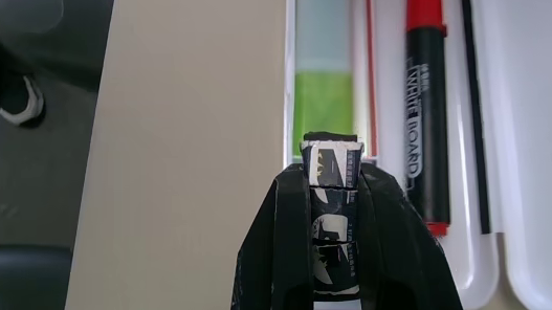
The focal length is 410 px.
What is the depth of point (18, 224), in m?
0.888
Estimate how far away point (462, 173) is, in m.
0.182
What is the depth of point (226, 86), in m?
0.191
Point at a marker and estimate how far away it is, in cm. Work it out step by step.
Position in the image: (426, 31)
Endpoints: (406, 104), (445, 103)
Apparent span = sqrt((445 - 406)^2 + (104 - 103)^2) = 39 px
Real span ≈ 1.7 cm
Distance = focal length * real span / apparent span = 410 * 1.7 / 39 = 17.9 cm
